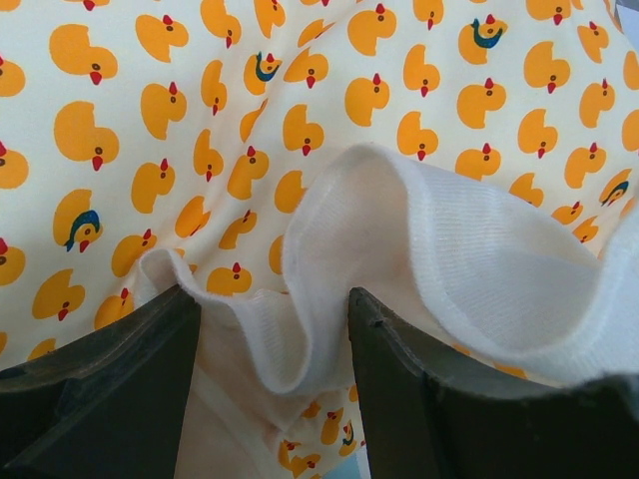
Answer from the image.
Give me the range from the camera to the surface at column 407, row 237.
129 millimetres

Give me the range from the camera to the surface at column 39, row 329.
108 millimetres

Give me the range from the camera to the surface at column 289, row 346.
142 millimetres

